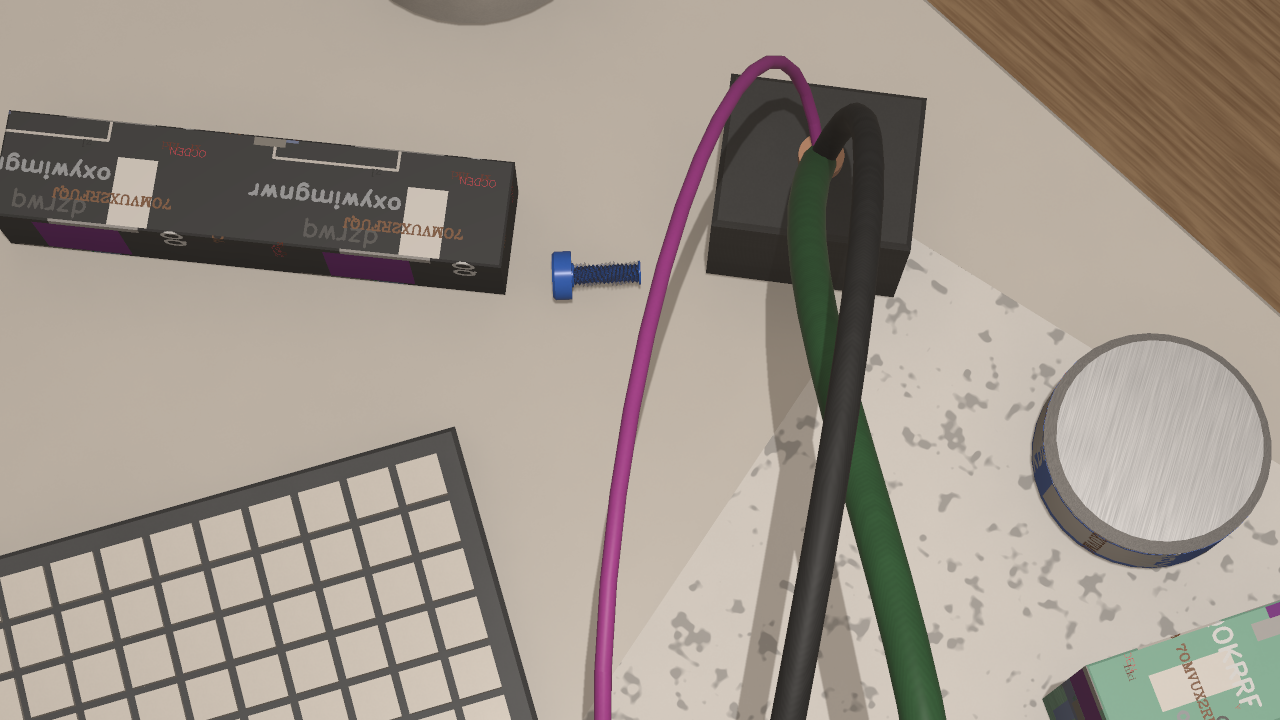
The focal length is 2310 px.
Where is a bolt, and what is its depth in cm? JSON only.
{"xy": [588, 274], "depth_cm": 89.7}
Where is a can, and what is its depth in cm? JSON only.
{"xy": [1151, 450], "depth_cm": 85.6}
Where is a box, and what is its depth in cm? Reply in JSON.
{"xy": [257, 202], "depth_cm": 88.0}
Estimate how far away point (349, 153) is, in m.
0.89
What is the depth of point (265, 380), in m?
0.90
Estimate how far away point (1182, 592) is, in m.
0.88
